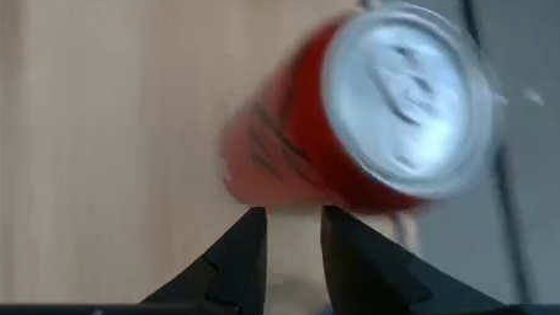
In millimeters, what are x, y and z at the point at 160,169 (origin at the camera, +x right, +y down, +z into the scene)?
(-63, 6, 207)

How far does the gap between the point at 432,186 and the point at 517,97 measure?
1.69m

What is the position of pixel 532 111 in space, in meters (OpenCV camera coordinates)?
(0.962, -0.177, 1.558)

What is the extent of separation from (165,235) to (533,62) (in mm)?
1797

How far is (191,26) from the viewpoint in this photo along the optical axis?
226 millimetres

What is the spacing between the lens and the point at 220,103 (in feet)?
0.74

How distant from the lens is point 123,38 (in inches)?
8.34

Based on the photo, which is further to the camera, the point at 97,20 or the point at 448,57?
the point at 97,20

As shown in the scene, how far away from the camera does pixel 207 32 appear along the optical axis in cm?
22.9

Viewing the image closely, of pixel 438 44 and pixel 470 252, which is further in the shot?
pixel 470 252

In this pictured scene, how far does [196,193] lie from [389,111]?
0.426 ft

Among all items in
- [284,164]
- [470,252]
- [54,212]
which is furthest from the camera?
[470,252]

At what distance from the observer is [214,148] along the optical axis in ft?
0.72

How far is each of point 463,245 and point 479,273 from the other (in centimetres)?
11.2

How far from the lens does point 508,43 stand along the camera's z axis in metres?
1.57

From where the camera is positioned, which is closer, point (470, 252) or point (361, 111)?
point (361, 111)

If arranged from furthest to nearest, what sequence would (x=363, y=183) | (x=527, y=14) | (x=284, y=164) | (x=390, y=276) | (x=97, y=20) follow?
1. (x=527, y=14)
2. (x=97, y=20)
3. (x=284, y=164)
4. (x=363, y=183)
5. (x=390, y=276)

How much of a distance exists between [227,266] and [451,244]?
1435mm

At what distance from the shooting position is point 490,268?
139.5 cm

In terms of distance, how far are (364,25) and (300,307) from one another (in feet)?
0.53

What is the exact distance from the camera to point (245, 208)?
219 millimetres

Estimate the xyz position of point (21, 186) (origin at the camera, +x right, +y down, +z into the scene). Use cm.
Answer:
(-15.0, 1.7, 22.3)

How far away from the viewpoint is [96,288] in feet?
0.62
